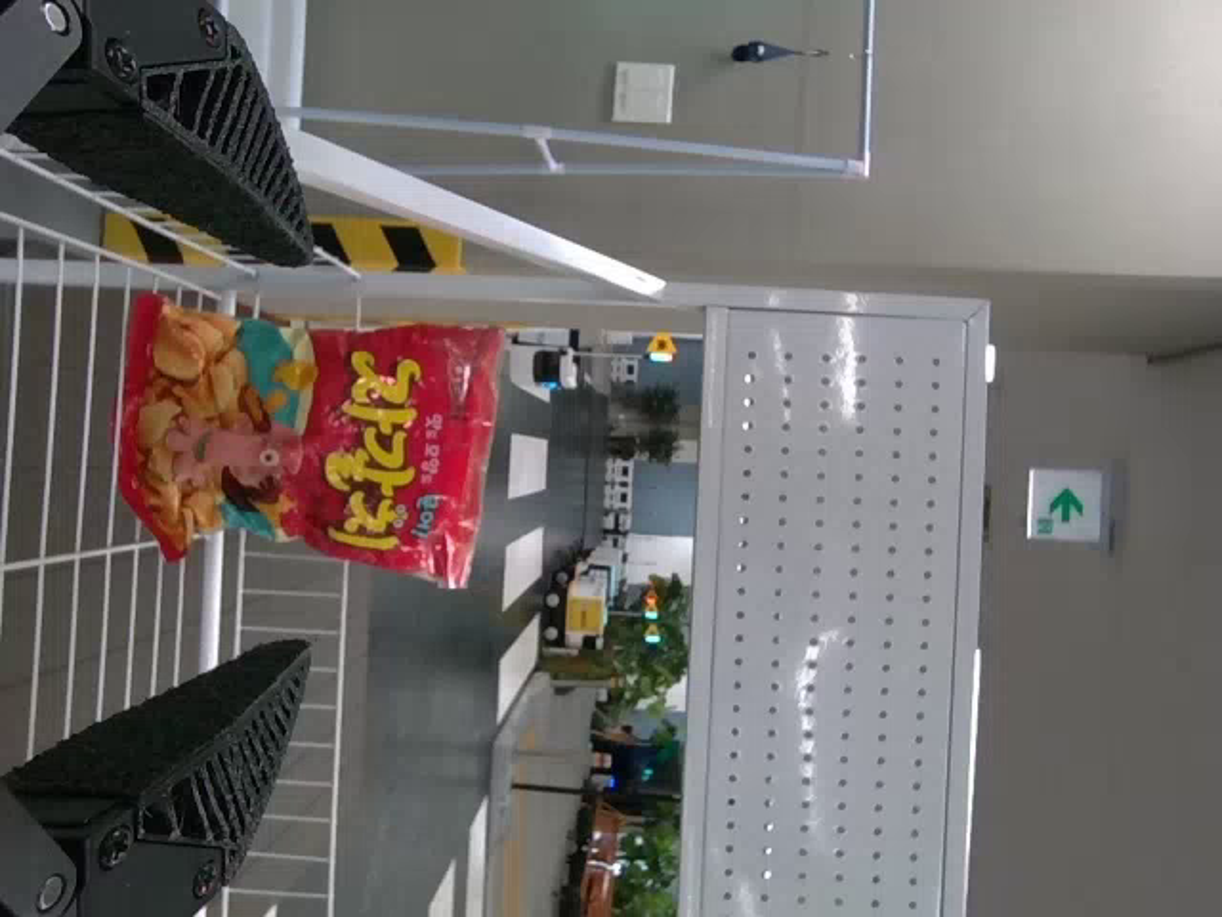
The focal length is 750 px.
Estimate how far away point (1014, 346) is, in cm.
219.6
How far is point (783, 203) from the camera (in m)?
1.505
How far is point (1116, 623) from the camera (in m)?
2.314
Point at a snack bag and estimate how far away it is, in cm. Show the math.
Pixel: (340, 440)
Opposite edges: (121, 423), (486, 459)
Apparent span = √((486 - 121)² + (459 - 423)²) = 367 px
Real span ≈ 21.7 cm
Distance from the camera = focal length · real span / apparent span = 750 · 21.7 / 367 = 44.3 cm
